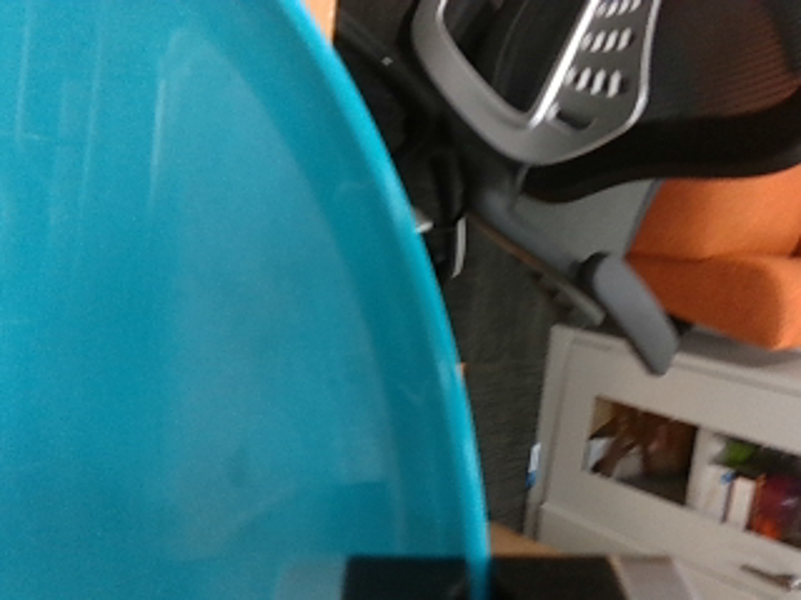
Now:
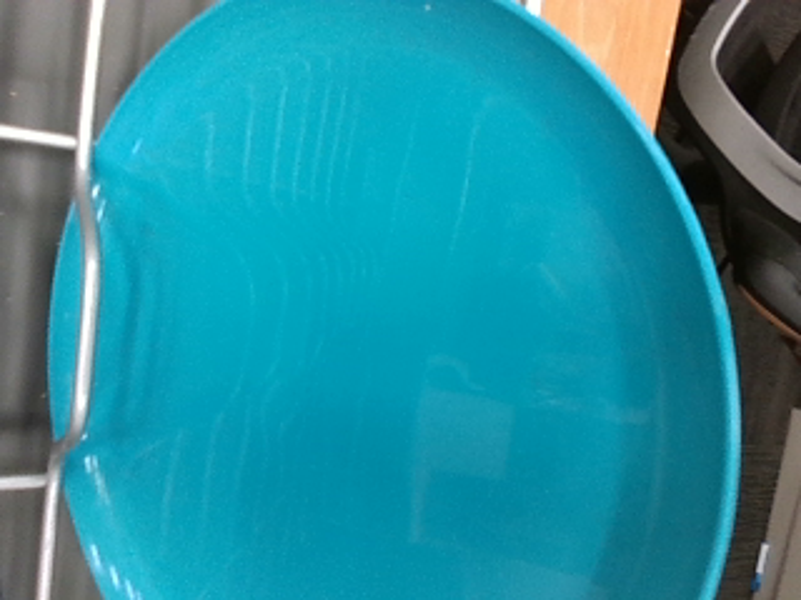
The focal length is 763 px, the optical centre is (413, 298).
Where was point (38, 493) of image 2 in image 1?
out of view
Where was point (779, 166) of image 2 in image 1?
[490, 108]
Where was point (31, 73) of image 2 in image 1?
out of view
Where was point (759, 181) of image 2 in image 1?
[476, 121]
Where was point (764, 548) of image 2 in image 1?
[536, 448]
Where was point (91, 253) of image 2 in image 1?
out of view
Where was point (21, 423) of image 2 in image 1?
out of view
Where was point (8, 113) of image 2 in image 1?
out of view
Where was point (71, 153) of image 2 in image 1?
out of view
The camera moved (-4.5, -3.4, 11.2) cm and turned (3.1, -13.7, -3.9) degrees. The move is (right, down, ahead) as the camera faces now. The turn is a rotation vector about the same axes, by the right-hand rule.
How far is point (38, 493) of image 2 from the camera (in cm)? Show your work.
In image 1: out of view, so can't triangulate
Estimated depth: about 22.0 cm
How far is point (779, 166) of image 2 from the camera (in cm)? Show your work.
In image 1: (490, 108)
Lens distortion: small
With the camera's turn undone = (490, 108) rotated by (-3.1, 13.7, 3.9) degrees = (693, 154)
Parallax in x = 693 - 779 = -86 px
Pixels from centre = 693 - 413 = 280 px
Depth = (focal length * move right - pixels from centre * move ahead) / parallax = (763 * (-4.5) - 280 * 11.2) / (-86) = (-3433.5 - 3136) / (-86) = -6569.5 / (-86) = 76.4 cm
